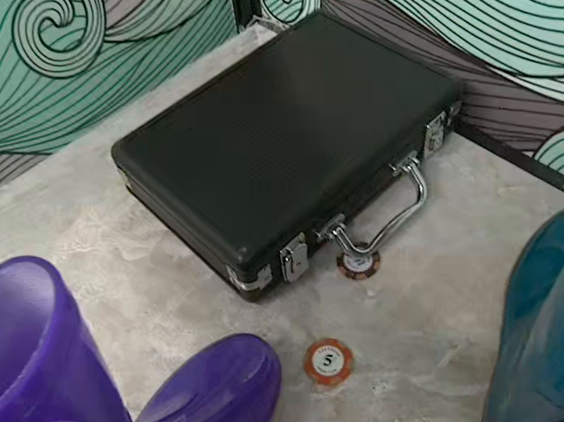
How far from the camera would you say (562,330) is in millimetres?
236

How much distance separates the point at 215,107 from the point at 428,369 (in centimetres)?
31.1

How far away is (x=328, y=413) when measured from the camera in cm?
39.4

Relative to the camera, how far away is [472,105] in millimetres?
603

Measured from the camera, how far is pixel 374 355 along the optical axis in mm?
425

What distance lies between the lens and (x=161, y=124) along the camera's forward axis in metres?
0.532

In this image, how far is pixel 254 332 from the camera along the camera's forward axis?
0.445m

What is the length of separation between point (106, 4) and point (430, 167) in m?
0.429

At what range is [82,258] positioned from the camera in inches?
20.02

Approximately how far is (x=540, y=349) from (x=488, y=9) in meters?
0.378

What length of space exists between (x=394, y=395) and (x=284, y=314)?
0.115 meters

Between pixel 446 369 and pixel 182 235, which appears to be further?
pixel 182 235

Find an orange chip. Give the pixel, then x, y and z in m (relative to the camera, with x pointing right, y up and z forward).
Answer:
[328, 363], at (0.039, -0.119, 0.421)

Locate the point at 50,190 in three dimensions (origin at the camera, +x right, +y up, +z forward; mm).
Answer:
(-248, 17, 575)

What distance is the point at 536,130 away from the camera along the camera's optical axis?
55.6 centimetres

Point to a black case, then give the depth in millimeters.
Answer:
[278,156], 494 millimeters

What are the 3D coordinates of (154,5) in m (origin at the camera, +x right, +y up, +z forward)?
(-0.164, 0.240, 0.722)

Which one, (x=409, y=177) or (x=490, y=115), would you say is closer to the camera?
(x=409, y=177)

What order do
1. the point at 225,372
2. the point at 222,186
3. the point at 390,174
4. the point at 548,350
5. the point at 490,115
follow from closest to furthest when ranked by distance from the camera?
the point at 548,350
the point at 225,372
the point at 222,186
the point at 390,174
the point at 490,115
